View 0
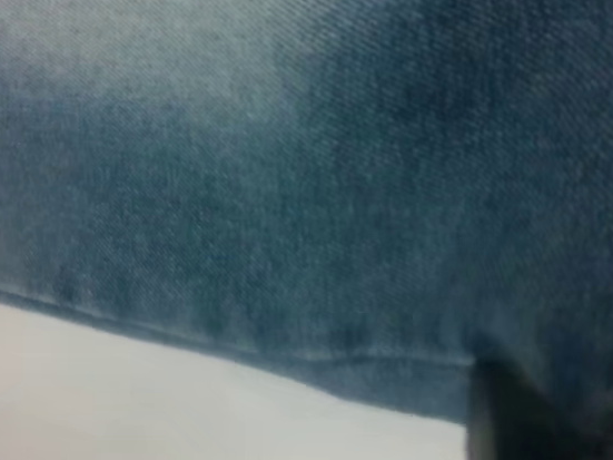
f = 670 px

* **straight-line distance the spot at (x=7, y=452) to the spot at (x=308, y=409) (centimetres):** 14.5
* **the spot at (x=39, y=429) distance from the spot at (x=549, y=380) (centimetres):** 18.3
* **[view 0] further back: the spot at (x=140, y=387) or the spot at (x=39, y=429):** spot at (x=39, y=429)
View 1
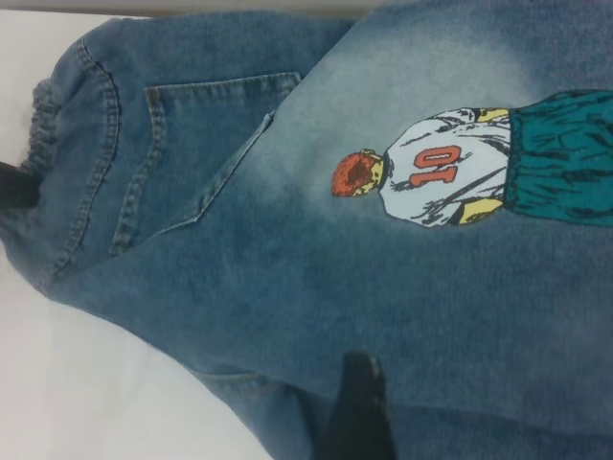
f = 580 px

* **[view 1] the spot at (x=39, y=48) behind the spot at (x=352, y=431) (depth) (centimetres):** 45.7
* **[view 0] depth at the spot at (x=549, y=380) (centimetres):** 12.6
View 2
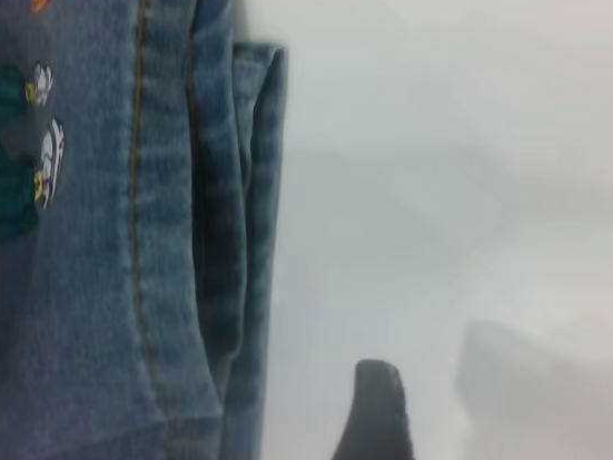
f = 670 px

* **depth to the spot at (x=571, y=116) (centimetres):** 18.9
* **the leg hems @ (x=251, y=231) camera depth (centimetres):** 20.9
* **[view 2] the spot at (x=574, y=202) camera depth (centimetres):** 18.6
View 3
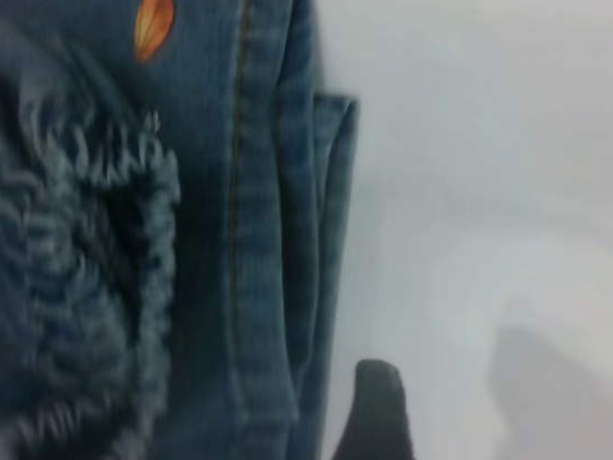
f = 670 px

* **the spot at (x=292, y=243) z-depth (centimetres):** 23.2
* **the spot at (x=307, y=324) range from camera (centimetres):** 23.2
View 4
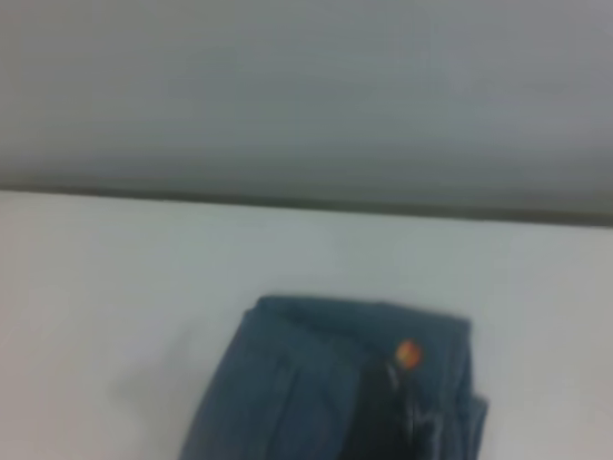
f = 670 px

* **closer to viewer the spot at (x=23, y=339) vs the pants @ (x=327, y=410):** pants @ (x=327, y=410)
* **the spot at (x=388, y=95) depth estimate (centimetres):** 66.8
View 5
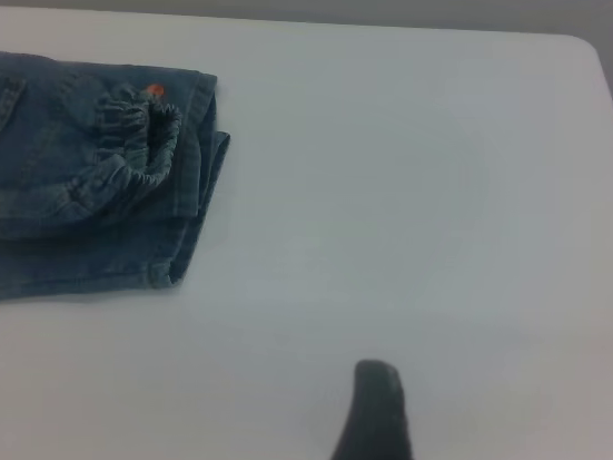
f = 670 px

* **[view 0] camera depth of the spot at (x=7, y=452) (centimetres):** 25.3
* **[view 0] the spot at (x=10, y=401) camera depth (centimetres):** 24.3
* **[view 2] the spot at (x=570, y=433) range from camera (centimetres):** 17.9
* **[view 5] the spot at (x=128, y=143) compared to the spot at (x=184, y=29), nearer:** spot at (x=128, y=143)
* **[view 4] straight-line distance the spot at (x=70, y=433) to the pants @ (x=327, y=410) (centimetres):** 29.6
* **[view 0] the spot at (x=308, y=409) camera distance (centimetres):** 16.9
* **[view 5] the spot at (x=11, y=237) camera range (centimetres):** 52.1
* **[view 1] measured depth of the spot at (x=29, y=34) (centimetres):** 57.0
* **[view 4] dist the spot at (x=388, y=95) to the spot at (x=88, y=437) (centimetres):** 48.1
